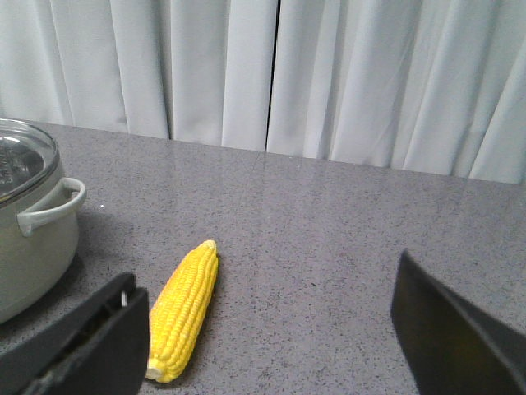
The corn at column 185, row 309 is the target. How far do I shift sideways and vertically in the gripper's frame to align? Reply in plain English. To line the gripper up with the corn at column 185, row 309 in its own frame, it should move 7.4 centimetres left and 16.7 centimetres down.
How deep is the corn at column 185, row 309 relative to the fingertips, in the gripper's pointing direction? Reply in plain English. In the pointing direction, the distance still to close between the jaws and the corn at column 185, row 309 is 21.4 centimetres.
